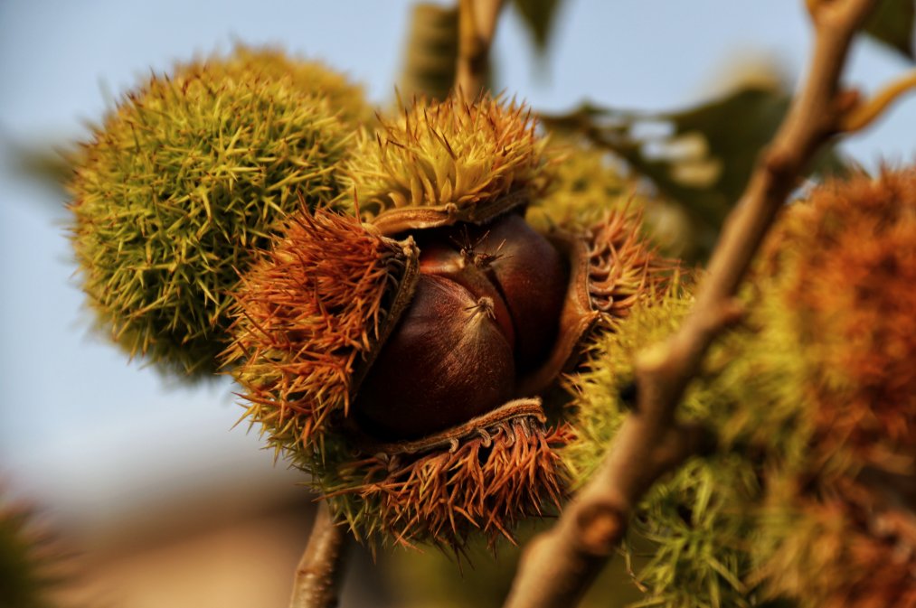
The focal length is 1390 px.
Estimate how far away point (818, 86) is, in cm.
15.9
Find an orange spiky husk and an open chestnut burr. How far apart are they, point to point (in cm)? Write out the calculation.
Orange spiky husk: at (315, 323), depth ~ 21.3 cm
Open chestnut burr: at (430, 328), depth ~ 22.1 cm
Gap across the image ~ 1.8 cm
Depth gap = 22.1 - 21.3 = 0.8 cm
Distance = sqrt(gap across the image**2 + depth gap**2) = sqrt(1.8**2 + 0.8**2) = 2.0 cm
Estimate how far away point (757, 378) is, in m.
0.174
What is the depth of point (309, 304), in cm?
21.3
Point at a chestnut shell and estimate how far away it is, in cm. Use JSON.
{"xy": [437, 365], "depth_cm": 21.9}
